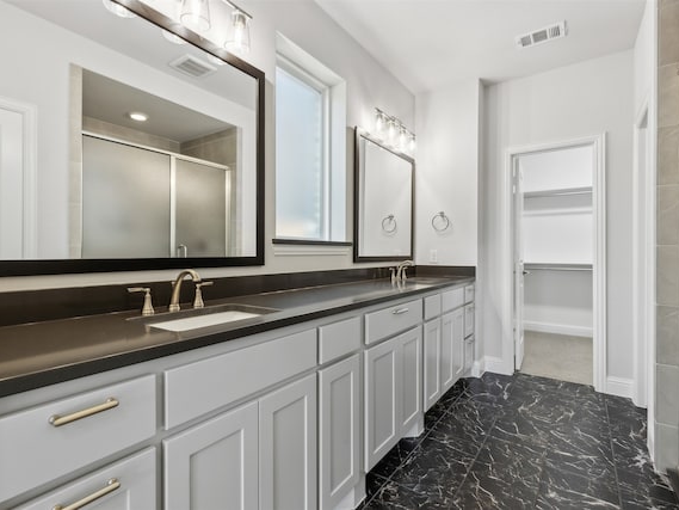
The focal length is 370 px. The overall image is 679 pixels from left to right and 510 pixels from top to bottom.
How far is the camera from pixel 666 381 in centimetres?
193

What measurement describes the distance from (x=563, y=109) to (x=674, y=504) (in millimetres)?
2796

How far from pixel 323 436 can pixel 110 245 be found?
3.50 feet

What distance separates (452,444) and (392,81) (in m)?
2.79

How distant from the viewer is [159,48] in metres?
1.48

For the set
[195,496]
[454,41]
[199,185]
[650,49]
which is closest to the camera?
[195,496]

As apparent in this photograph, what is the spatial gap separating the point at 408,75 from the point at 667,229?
2.21 metres

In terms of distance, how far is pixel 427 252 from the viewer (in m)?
3.55

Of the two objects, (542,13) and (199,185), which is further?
(542,13)

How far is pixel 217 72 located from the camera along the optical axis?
170cm

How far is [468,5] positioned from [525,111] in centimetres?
135

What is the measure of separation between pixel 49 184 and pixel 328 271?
156 centimetres

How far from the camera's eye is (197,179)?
1.64 m

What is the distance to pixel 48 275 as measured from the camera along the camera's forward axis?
115 cm

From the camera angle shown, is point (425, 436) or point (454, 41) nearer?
point (425, 436)

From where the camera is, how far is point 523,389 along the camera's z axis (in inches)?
119

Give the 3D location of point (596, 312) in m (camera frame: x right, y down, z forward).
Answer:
(2.06, 0.46, 3.09)

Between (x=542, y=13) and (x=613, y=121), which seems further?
(x=613, y=121)

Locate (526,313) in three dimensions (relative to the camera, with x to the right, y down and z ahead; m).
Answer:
(2.51, 0.79, 5.13)

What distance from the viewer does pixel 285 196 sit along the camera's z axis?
226 centimetres

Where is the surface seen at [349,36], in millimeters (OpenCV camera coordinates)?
(62, -1538, 2624)

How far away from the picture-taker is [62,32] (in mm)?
1201

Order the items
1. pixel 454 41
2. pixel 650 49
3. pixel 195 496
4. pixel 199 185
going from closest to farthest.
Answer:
pixel 195 496, pixel 199 185, pixel 650 49, pixel 454 41
